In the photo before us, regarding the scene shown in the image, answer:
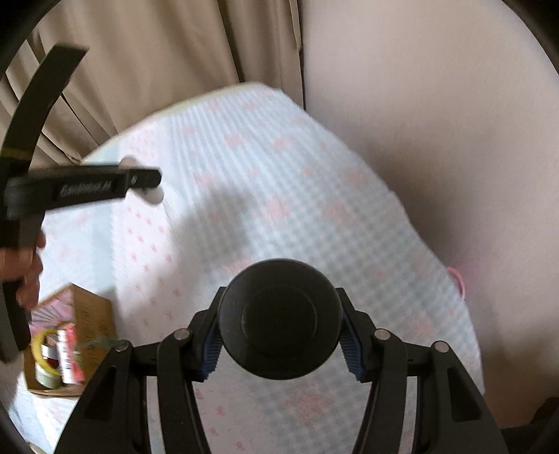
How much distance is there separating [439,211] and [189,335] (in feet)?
1.632

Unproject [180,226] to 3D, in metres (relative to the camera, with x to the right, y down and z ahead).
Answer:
(-0.170, -0.013, 0.347)

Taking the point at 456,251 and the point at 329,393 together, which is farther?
the point at 456,251

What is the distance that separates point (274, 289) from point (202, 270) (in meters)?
0.251

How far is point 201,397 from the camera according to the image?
0.216m

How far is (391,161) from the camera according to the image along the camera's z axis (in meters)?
0.466

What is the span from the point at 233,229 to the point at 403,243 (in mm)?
272

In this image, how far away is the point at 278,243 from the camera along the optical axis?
319 millimetres

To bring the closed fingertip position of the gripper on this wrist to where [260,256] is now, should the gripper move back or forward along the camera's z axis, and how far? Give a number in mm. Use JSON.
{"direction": "forward", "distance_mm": 183}

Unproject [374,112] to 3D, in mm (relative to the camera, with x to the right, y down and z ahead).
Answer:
(242, -307, 439)

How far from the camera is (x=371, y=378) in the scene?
61 millimetres

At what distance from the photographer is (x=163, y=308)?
28.0cm

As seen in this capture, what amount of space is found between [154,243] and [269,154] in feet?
0.913

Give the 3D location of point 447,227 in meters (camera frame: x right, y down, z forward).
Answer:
(0.368, -0.015, 0.363)

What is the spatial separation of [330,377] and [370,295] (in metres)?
0.124

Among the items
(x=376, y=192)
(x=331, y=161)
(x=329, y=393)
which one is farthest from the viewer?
(x=331, y=161)

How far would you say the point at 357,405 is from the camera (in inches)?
7.87

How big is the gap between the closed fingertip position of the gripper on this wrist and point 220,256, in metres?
0.207

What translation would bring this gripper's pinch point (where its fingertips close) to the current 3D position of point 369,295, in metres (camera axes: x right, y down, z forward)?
(0.124, 0.047, 0.142)

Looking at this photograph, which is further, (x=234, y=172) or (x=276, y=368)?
(x=234, y=172)

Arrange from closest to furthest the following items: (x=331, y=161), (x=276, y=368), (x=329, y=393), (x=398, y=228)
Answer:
(x=276, y=368) < (x=329, y=393) < (x=398, y=228) < (x=331, y=161)

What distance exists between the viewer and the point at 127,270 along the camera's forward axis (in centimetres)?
31.2

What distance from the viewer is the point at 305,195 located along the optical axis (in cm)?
35.8

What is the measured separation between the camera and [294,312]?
81mm

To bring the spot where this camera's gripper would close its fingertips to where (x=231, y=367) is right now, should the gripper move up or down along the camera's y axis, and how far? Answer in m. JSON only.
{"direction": "down", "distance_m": 0.137}

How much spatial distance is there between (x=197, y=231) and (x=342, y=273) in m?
0.235

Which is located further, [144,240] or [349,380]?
[144,240]
